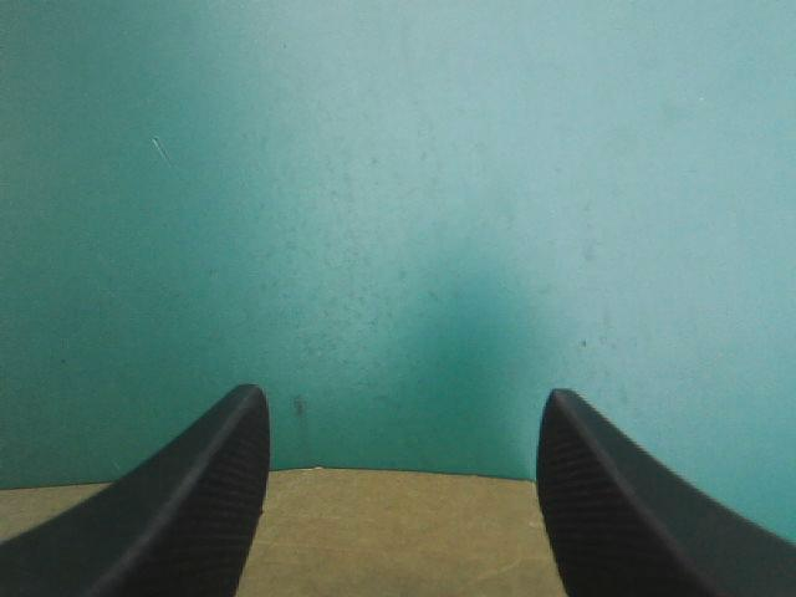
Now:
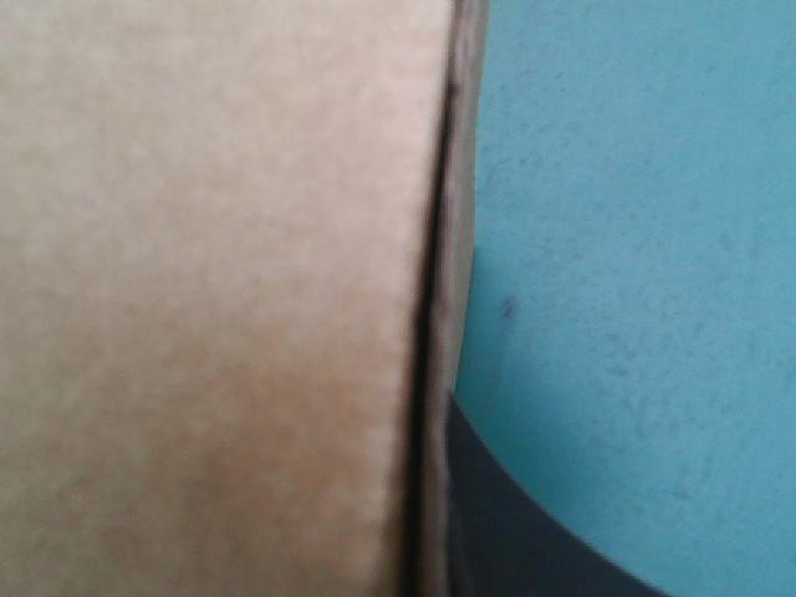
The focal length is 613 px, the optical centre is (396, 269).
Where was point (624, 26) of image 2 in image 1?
[298, 144]
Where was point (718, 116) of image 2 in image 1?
[394, 195]
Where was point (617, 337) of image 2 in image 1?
[384, 399]
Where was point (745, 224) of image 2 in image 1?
[443, 275]
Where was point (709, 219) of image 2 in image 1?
[416, 281]
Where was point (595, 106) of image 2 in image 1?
[300, 220]
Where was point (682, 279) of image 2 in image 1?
[413, 335]
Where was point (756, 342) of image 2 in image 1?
[481, 364]
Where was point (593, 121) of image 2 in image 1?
[304, 232]
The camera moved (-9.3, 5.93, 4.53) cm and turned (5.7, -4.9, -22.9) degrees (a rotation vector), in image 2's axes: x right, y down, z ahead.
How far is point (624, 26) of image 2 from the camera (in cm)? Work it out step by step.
Match in image 1: (298, 144)
Lens distortion: small
Corrected for the turn = (298, 144) rotated by (-5.7, 4.9, 22.9) degrees = (394, 188)
Parallax in x = 394 - 624 = -230 px
Pixels from centre = 394 - 396 = -2 px
Depth = (focal length * move right - pixels from centre * move ahead) / parallax = (613 * (-9.3) - (-2) * 4.53) / (-230) = (-5700.9 - (-9.06)) / (-230) = -5691.84 / (-230) = 24.7 cm
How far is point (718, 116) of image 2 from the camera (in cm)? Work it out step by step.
Match in image 1: (394, 195)
Lens distortion: small
Corrected for the turn = (394, 195) rotated by (-5.7, 4.9, 22.9) degrees = (462, 270)
Parallax in x = 462 - 718 = -256 px
Pixels from centre = 462 - 396 = 66 px
Depth = (focal length * move right - pixels from centre * move ahead) / parallax = (613 * (-9.3) - 66 * 4.53) / (-256) = (-5700.9 - 298.98) / (-256) = -5999.88 / (-256) = 23.4 cm
